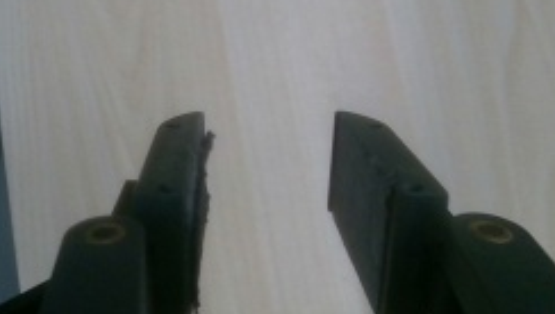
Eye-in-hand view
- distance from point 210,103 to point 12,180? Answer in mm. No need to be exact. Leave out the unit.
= 97
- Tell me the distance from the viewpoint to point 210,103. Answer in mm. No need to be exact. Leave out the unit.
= 230
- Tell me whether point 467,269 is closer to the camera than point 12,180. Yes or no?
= yes
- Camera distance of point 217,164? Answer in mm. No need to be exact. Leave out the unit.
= 228
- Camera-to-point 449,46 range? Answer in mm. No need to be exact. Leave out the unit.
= 248
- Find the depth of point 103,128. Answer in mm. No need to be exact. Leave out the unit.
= 222
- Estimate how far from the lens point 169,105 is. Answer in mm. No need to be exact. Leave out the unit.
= 227
